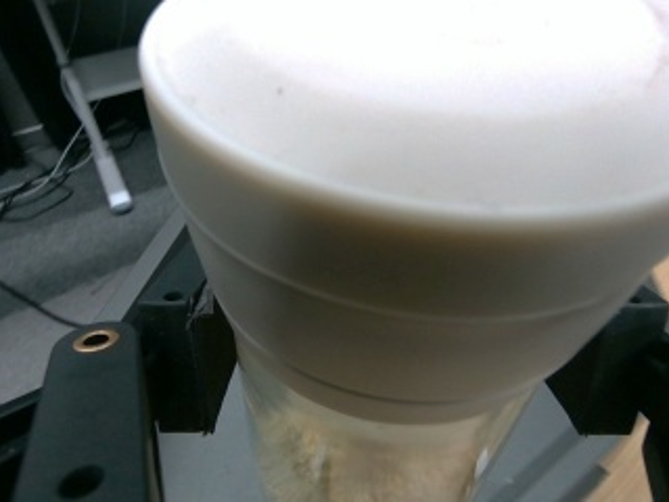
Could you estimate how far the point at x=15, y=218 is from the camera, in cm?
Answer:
Maybe 180 cm.
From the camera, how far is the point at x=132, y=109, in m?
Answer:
Estimated at 2.16 m.
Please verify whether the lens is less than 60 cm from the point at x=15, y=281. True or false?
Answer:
false
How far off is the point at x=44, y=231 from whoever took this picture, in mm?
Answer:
Its depth is about 1734 mm.
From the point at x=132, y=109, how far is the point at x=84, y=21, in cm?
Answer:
Looks like 40 cm.
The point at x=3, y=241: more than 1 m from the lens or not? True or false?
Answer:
true
